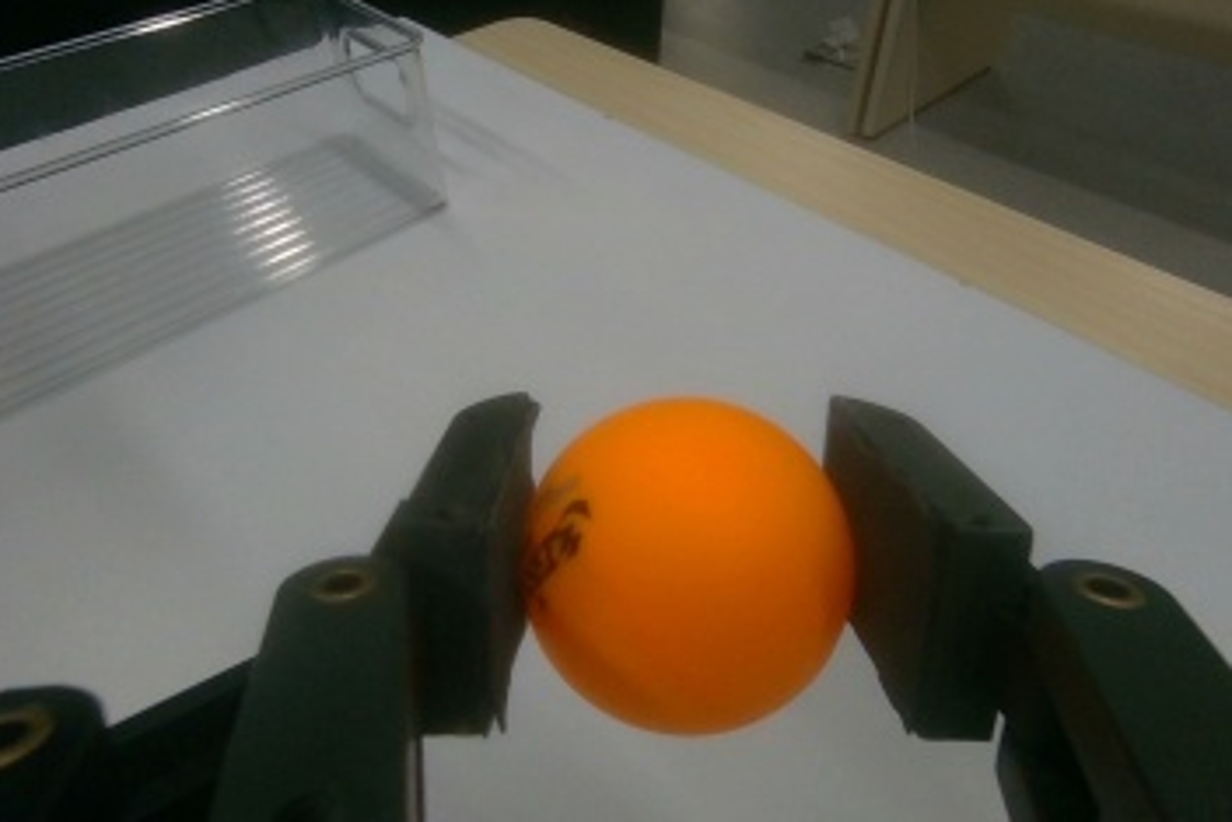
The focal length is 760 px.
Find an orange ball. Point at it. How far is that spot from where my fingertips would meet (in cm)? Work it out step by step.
Where the fingertips would meet: at (667, 446), depth ≈ 11.2 cm
Orange ball: at (687, 561), depth ≈ 7.4 cm
Forward = object depth - fingertip depth = 7.4 - 11.2 = -3.8 cm
Right of the fingertips ≈ -0.1 cm
Down from the fingertips ≈ 0.9 cm
Total distance = sqrt(forward^2 + right^2 + down^2) = sqrt((-3.8)^2 + (-0.1)^2 + 0.9^2) = 3.9 cm
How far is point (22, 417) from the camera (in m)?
0.256
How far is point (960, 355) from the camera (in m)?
0.271
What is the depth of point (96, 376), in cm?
26.9
